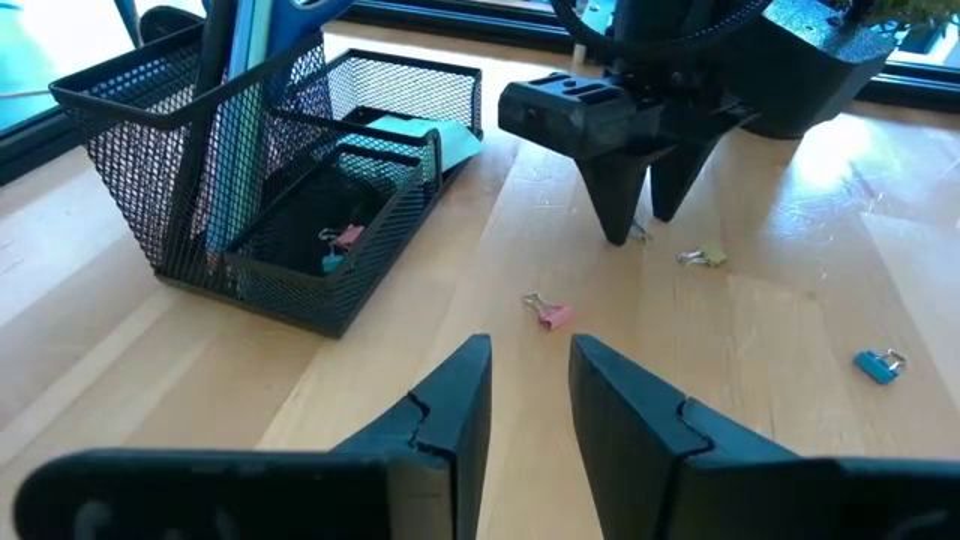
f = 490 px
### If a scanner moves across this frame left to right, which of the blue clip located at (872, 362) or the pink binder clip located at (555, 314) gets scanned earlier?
the pink binder clip

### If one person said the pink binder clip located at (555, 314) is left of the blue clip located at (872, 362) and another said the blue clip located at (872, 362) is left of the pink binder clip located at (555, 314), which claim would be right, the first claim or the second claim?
the first claim

